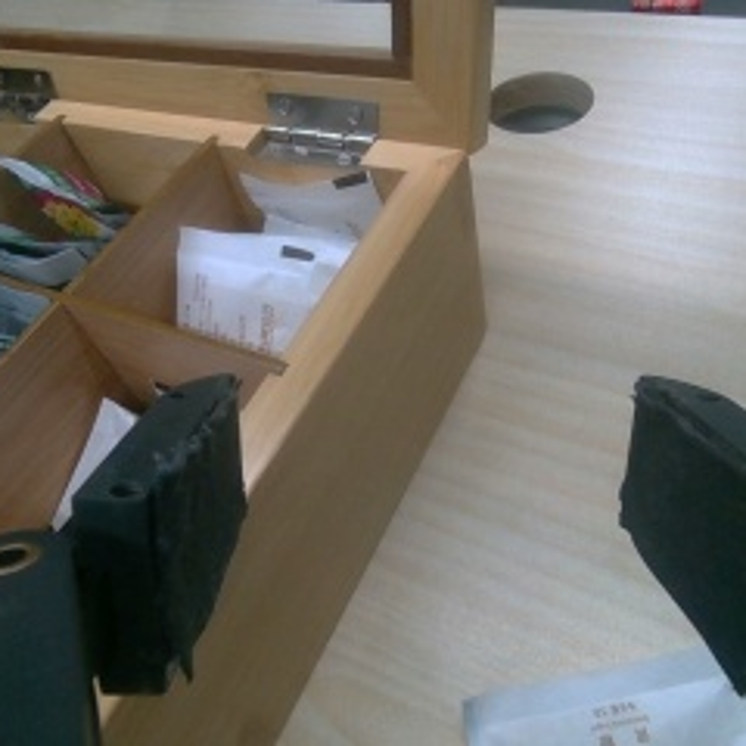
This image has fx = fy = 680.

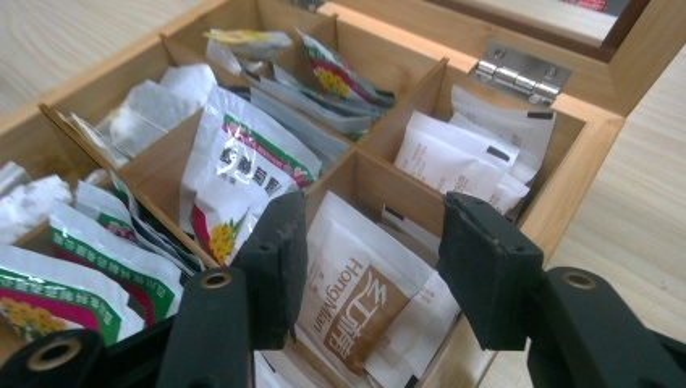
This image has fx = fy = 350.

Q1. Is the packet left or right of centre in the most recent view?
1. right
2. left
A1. 2

